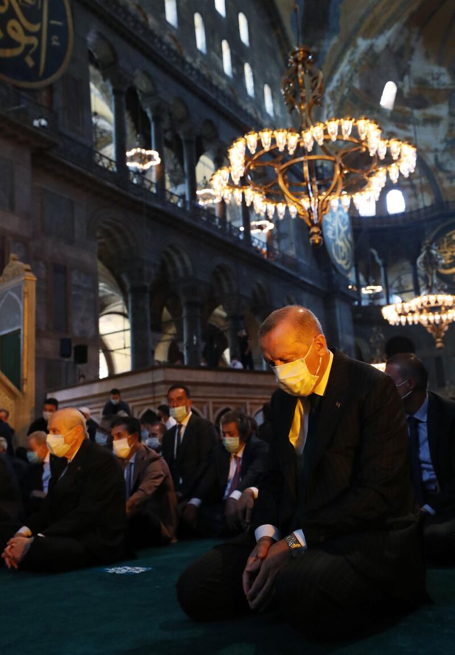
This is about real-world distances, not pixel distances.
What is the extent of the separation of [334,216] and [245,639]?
2001 centimetres

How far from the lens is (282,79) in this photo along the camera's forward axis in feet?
32.7

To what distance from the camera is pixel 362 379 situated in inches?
80.6

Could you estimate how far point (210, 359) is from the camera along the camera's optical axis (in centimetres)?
1647

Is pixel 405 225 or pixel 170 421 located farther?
pixel 405 225

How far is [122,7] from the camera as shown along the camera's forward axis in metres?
14.4

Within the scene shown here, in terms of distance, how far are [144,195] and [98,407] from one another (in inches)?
232

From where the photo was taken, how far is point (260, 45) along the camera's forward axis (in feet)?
68.6

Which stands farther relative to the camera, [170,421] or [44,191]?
[44,191]

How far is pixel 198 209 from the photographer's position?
54.9ft

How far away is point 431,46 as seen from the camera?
26.5 m

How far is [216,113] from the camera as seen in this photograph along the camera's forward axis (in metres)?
18.0

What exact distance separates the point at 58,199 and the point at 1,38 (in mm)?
2873

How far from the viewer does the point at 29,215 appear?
37.1ft

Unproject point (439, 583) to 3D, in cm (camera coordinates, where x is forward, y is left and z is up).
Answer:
(249, -79, -95)

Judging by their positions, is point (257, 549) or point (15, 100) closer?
point (257, 549)

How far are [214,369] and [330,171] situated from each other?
15162 millimetres

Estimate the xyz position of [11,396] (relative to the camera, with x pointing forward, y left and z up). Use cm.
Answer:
(775, 250, -79)

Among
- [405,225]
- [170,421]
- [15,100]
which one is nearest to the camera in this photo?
[170,421]

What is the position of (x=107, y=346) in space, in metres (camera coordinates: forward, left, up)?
(20.19, 3.60, -0.57)

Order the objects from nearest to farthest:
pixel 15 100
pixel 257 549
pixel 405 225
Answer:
1. pixel 257 549
2. pixel 15 100
3. pixel 405 225

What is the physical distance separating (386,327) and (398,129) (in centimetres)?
802

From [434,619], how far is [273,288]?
1766 cm
